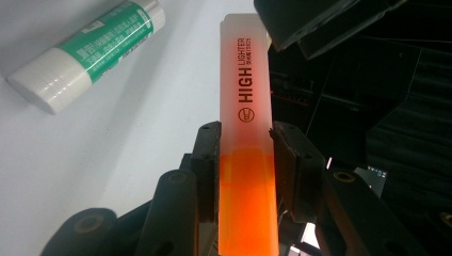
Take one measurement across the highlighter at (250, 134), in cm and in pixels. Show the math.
Real span ≈ 1.8 cm
Endpoints: (220, 136), (268, 134)
Span in the image = √((268 - 220)² + (136 - 134)²) = 48 px
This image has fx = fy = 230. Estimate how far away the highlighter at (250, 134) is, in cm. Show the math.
Depth = focal length · real span / span in the image = 230 · 1.8 / 48 = 8.6 cm
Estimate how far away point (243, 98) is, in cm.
9.0
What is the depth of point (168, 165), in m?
0.275
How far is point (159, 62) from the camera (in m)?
0.206
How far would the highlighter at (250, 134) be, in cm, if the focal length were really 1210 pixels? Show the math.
Depth = focal length · real span / span in the image = 1210 · 1.8 / 48 = 45.4 cm
